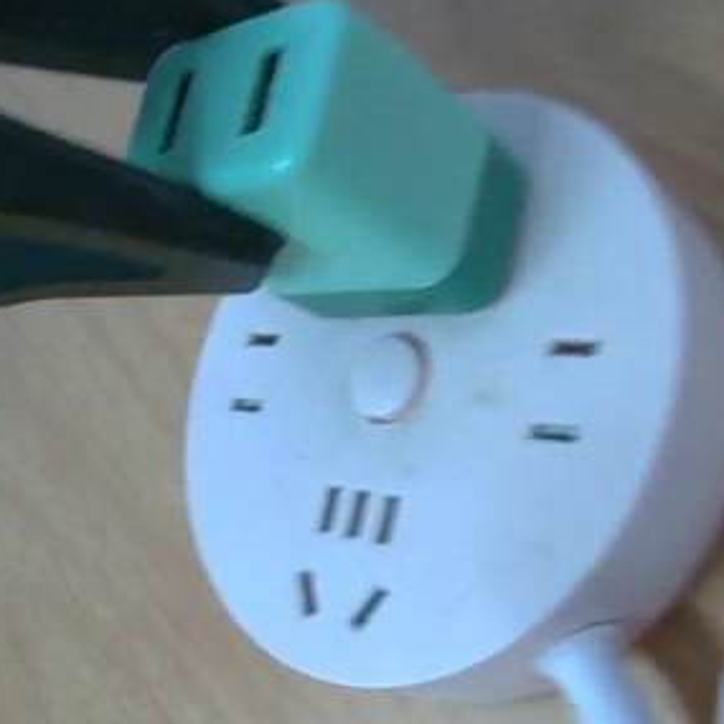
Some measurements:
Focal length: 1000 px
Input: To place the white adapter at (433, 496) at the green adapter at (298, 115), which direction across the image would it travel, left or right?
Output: Left
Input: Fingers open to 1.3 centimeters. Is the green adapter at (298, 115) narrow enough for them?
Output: No
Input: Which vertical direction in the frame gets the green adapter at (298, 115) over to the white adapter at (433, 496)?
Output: Down
